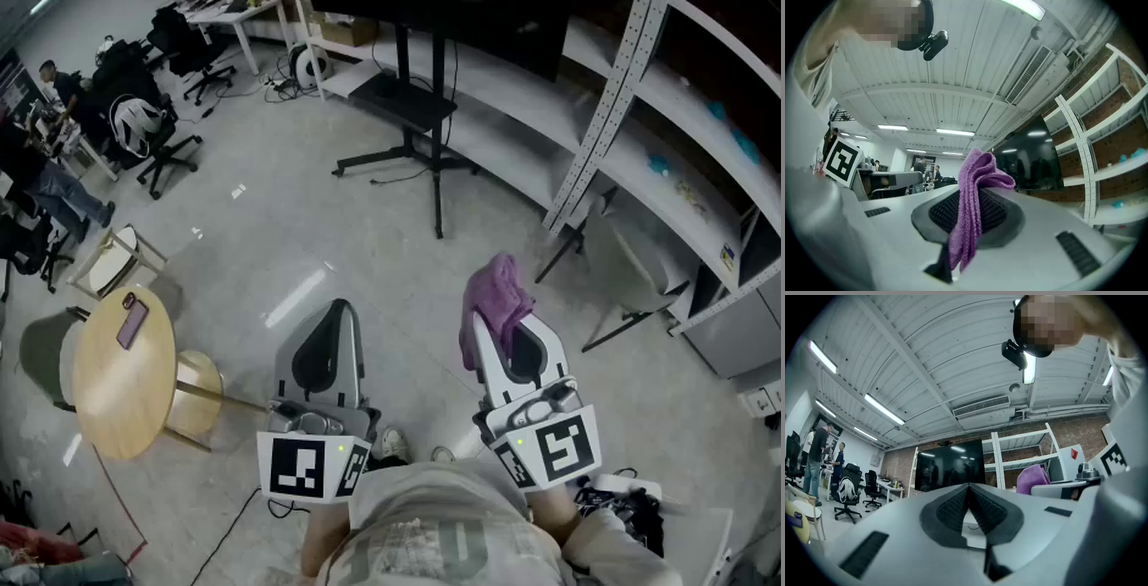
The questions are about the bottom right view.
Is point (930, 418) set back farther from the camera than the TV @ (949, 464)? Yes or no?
yes
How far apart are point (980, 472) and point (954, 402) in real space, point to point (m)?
1.68
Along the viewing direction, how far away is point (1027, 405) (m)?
1.68
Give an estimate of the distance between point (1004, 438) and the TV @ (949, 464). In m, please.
0.97
